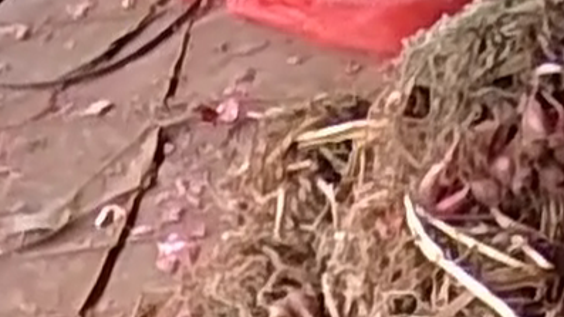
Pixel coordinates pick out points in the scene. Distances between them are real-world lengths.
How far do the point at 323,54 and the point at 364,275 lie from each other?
2.326 ft

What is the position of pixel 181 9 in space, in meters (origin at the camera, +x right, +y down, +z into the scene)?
(-0.168, -0.248, 1.790)

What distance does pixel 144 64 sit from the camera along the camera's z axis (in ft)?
5.342

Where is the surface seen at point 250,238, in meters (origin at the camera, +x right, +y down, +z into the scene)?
(-0.030, 0.078, 1.062)

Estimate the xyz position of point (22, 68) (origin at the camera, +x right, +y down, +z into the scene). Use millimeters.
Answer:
(-398, -137, 1656)

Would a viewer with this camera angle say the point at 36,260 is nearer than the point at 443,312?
No

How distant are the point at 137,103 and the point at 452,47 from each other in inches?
27.41

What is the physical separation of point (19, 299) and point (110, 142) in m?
0.303

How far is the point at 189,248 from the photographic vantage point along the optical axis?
124.2 centimetres

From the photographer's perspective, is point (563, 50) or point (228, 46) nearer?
point (563, 50)

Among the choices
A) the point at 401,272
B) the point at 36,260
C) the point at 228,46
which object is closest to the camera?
the point at 401,272

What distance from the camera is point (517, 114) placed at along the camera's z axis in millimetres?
917

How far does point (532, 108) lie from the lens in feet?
2.950

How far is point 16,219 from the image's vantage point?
52.48 inches

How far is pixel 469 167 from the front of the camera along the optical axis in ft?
3.002

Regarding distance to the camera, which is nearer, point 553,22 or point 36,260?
point 553,22

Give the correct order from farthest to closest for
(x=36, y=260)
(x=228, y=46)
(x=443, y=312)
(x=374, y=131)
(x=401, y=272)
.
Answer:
(x=228, y=46) → (x=36, y=260) → (x=374, y=131) → (x=401, y=272) → (x=443, y=312)

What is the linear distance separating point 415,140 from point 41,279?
19.47 inches

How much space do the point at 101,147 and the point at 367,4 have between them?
1.529ft

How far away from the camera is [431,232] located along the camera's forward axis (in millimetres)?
934

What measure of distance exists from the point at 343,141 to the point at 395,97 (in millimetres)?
163

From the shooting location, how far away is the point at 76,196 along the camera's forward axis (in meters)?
1.364

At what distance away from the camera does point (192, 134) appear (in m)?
1.461
